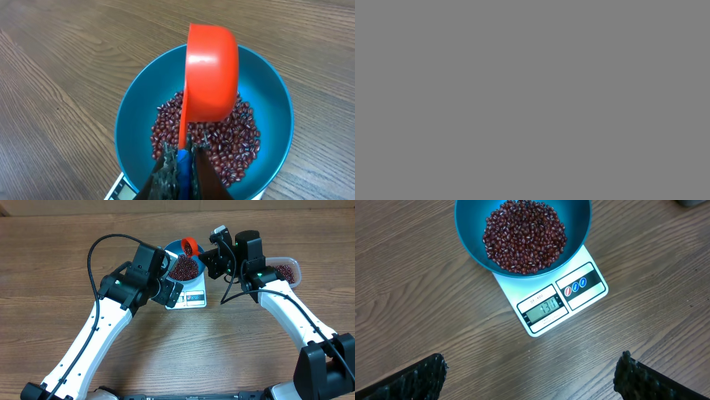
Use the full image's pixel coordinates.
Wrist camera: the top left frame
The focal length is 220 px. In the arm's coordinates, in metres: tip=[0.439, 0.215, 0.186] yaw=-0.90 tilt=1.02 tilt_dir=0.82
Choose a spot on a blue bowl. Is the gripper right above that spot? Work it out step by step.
Blue bowl: pixel (272, 102)
Spot straight below the gripper: (230, 195)
Error right in the picture ≈ 0.056 m
Error up in the picture ≈ 0.077 m
Picture right, in the arm's axes = (cos(yaw), sin(yaw)) = (cos(-0.90), sin(-0.90)) = (0.622, -0.783)
Picture up, in the arm's axes = (-sin(yaw), cos(yaw)) = (0.783, 0.622)
Move = error right × picture right + error up × picture up = 0.056 × (0.622, -0.783) + 0.077 × (0.783, 0.622) = (0.095, 0.004) m
New position = tip + move = (0.439, 0.215) + (0.095, 0.004) = (0.534, 0.219) m
Distance to move = √(0.095² + 0.004²) = 0.095 m
Lined up (within 0.02 m)? 0.095 ≥ 0.02, so no
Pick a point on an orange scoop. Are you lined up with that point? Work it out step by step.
Orange scoop: pixel (211, 74)
Spot straight below the gripper: (230, 195)
Error right in the picture ≈ 0.012 m, ignoring height (the point only appears left of the landing spot because of the viewpoint)
Error up in the picture ≈ 0.040 m
Picture right, in the arm's axes = (cos(yaw), sin(yaw)) = (cos(-0.90), sin(-0.90)) = (0.622, -0.783)
Picture up, in the arm's axes = (-sin(yaw), cos(yaw)) = (0.783, 0.622)
Move = error right × picture right + error up × picture up = 0.012 × (0.622, -0.783) + 0.040 × (0.783, 0.622) = (0.039, 0.015) m
New position = tip + move = (0.439, 0.215) + (0.039, 0.015) = (0.478, 0.230) m
Distance to move = √(0.039² + 0.015²) = 0.042 m
Lined up (within 0.02 m)? 0.042 ≥ 0.02, so no
